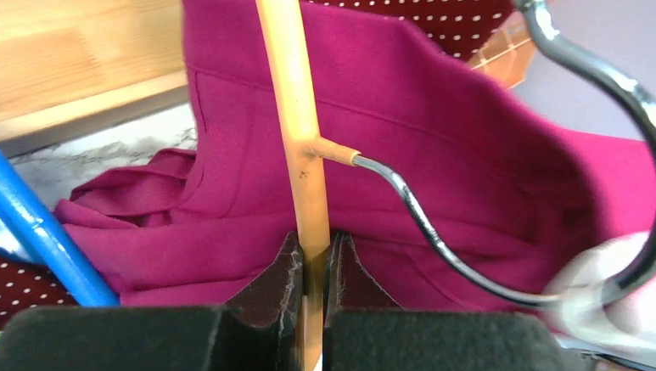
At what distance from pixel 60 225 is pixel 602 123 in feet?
2.457

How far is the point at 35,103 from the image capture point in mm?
342

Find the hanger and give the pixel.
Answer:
(305,148)

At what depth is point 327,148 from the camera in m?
0.105

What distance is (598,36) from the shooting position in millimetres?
570

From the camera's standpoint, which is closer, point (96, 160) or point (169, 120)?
point (96, 160)

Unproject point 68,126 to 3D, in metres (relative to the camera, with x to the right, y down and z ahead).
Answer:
(-0.225, -0.051, 0.324)

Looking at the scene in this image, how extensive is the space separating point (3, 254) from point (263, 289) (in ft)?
1.086

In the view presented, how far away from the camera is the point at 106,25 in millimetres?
378

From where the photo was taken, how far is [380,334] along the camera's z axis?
0.031 m

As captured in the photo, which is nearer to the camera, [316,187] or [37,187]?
[316,187]

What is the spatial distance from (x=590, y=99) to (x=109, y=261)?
0.722 metres

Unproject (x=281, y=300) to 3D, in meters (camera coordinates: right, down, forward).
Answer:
(-0.010, 0.025, 0.079)

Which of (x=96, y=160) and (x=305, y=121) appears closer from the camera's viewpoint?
(x=305, y=121)

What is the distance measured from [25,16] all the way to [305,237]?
393 millimetres

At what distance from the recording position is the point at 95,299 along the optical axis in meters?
0.244

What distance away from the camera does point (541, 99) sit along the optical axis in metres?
0.672

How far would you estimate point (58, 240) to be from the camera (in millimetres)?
240
